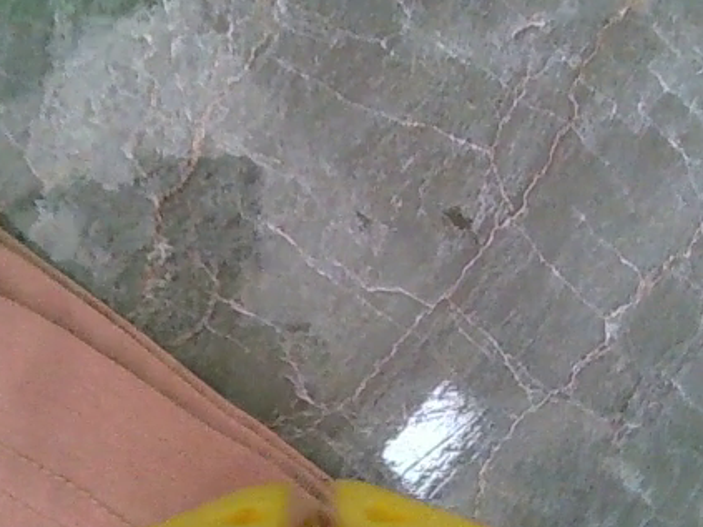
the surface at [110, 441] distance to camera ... 10.7 centimeters
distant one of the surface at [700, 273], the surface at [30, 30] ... the surface at [700, 273]
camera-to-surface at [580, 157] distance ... 12.7 centimeters
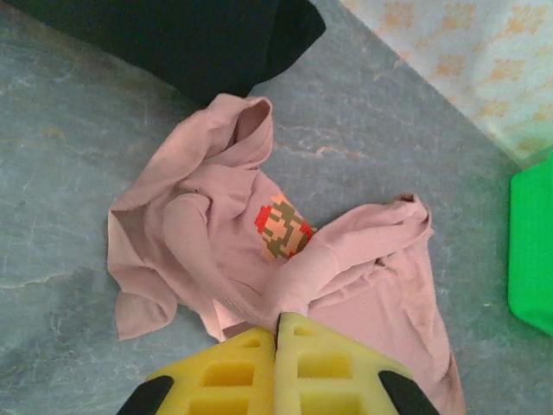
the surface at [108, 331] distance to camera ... 30.7 centimeters
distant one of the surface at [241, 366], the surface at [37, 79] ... the surface at [37, 79]
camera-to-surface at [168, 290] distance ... 31.5 centimeters
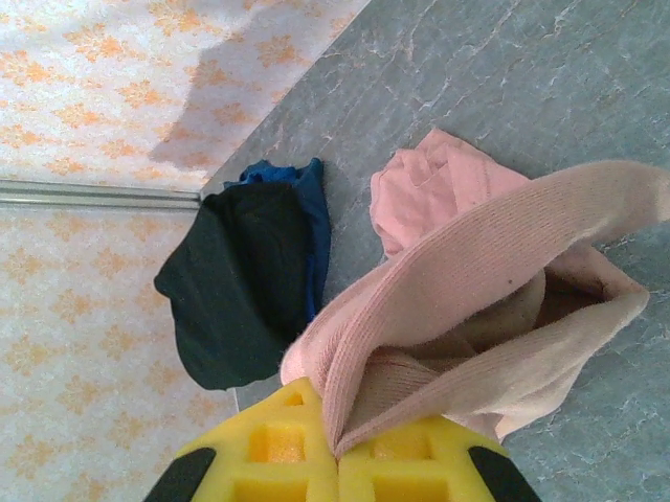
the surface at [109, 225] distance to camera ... 74.4 centimeters
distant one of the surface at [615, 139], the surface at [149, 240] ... the surface at [149, 240]
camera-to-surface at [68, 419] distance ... 61.8 centimeters
